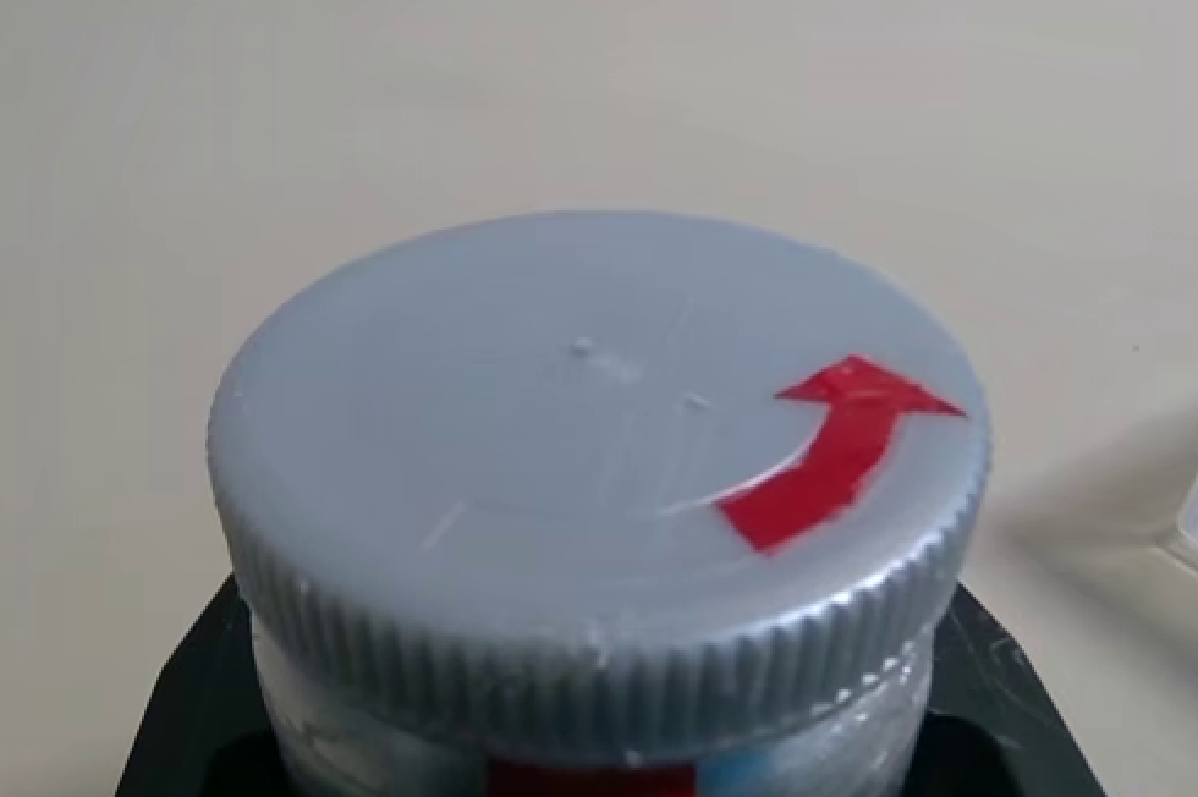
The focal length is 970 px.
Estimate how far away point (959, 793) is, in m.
0.078
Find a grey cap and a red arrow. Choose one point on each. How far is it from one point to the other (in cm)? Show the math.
Grey cap: at (585, 490), depth ≈ 6.3 cm
Red arrow: at (864, 394), depth ≈ 7.1 cm
Offset across the image ≈ 2.2 cm
Depth offset = 7.1 − 6.3 = 0.8 cm
Straight-line distance = √(offset across the image² + depth offset²) = √(2.2² + 0.8²) = 2.3 cm
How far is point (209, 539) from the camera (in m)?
0.214
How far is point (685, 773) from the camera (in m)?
0.064
